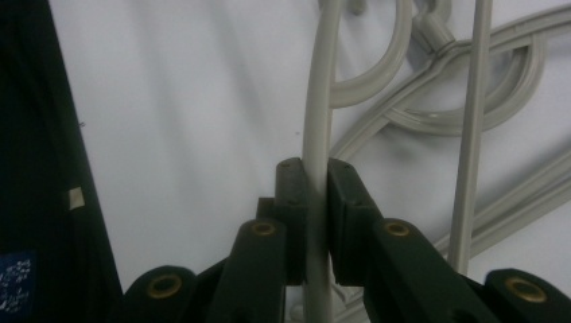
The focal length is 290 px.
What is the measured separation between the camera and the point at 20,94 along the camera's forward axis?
10.39 inches

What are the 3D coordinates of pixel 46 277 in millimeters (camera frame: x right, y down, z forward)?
(-185, 91, 226)

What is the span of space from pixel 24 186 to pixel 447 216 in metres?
0.32

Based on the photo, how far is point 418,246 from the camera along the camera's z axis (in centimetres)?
6.3

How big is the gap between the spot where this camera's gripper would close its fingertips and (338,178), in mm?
25

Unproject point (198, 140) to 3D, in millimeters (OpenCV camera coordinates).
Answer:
(-57, -14, 192)

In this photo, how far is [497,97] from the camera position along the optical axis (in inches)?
7.68

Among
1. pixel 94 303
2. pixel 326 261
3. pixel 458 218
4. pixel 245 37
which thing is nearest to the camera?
pixel 326 261

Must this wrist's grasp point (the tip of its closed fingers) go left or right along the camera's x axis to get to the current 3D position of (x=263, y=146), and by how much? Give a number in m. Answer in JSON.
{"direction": "left", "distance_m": 0.023}

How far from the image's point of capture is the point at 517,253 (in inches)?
7.16

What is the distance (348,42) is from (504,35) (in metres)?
0.11

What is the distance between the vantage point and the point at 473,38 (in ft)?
0.67

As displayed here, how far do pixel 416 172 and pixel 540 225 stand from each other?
8.4cm

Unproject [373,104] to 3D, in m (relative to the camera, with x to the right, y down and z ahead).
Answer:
(0.060, -0.039, 0.199)

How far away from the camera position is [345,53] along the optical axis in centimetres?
20.6

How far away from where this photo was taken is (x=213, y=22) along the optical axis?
20.8 cm

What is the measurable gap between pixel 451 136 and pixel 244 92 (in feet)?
0.46

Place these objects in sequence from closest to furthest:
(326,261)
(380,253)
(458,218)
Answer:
(380,253), (326,261), (458,218)

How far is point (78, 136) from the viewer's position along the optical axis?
0.19 m

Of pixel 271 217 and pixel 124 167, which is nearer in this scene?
pixel 271 217

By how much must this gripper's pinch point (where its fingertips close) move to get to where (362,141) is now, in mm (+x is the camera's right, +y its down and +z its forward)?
(43, -19, 81)

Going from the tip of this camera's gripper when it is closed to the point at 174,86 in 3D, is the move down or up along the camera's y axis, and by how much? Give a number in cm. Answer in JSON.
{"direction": "up", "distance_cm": 5.7}

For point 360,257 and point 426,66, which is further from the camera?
point 426,66

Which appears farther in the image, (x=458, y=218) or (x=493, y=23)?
(x=493, y=23)

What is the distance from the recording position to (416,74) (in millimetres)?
194

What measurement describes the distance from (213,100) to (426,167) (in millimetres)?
148

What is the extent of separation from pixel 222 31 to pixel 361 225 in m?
0.18
